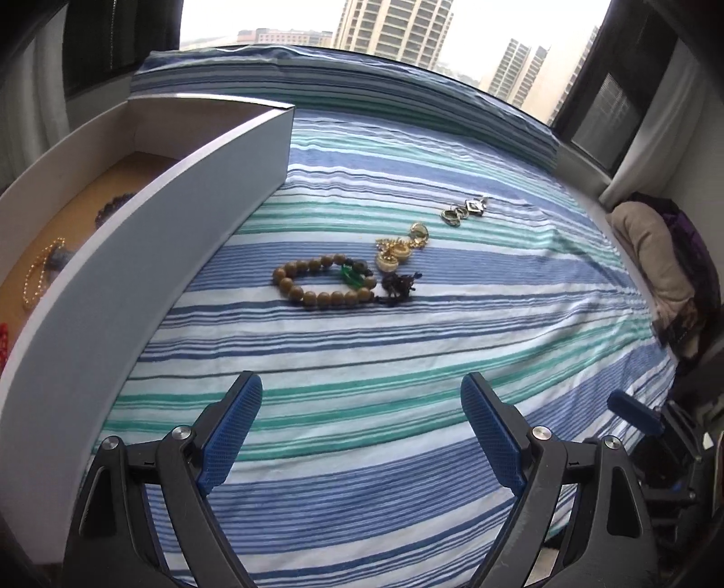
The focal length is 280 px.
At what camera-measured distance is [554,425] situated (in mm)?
210

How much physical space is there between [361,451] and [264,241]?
0.203 meters

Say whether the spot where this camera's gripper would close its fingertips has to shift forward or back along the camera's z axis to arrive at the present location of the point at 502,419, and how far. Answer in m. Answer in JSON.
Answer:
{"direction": "back", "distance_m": 0.051}

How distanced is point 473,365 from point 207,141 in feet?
1.282

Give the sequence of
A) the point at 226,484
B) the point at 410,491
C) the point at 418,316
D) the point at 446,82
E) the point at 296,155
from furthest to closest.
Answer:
the point at 446,82
the point at 296,155
the point at 418,316
the point at 410,491
the point at 226,484

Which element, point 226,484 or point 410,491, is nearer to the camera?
point 226,484

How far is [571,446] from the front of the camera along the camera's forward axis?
0.200 ft

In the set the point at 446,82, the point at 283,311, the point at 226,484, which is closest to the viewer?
the point at 226,484

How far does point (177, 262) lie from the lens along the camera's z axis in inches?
7.10

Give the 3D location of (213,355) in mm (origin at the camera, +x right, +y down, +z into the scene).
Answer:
(-107, 40, 182)

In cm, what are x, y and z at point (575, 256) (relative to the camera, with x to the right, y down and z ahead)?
(41.0, -8.2, 41.1)

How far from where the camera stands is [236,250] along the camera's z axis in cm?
24.0

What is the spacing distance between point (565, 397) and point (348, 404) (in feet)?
0.789

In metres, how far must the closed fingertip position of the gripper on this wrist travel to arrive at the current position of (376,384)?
0.077

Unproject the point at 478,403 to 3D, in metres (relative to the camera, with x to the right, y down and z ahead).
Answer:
(0.047, 0.041, 0.098)

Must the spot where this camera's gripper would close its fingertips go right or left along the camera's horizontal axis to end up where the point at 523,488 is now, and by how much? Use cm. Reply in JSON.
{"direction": "right", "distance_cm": 4.5}

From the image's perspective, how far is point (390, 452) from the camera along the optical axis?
174 millimetres

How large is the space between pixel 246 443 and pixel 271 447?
1.7 centimetres

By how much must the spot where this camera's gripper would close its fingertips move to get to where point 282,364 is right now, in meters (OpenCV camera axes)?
(-0.056, 0.012, 0.062)

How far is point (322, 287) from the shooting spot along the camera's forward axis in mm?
239

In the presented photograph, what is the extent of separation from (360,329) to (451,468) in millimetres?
133

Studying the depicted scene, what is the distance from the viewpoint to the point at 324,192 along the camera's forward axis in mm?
318

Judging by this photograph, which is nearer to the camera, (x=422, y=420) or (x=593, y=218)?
(x=422, y=420)

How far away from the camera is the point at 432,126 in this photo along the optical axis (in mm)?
576

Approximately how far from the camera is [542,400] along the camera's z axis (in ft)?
0.736

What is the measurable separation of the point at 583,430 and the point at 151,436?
40.4cm

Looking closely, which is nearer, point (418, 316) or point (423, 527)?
point (423, 527)
